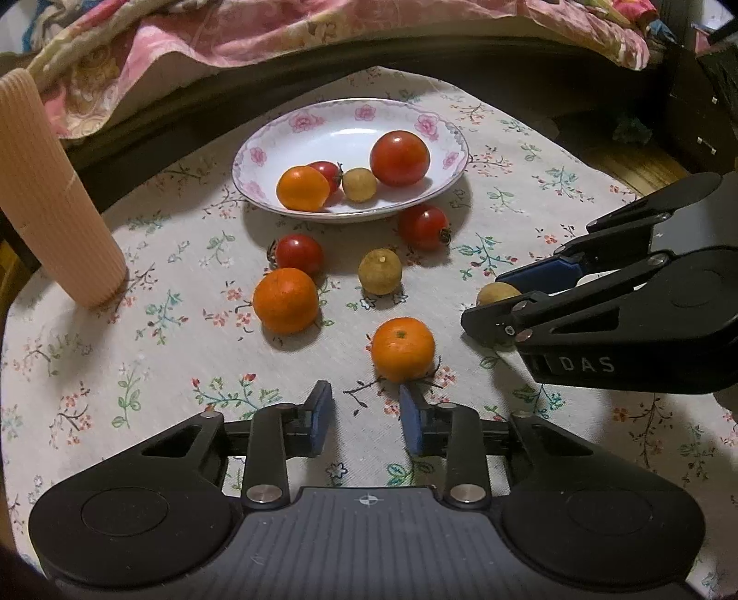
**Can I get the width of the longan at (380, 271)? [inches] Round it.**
1

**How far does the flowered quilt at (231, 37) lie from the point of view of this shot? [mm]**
228

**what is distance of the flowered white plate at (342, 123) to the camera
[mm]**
298

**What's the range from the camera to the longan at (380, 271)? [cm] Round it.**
19

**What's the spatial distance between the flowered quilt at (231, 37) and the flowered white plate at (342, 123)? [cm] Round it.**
15

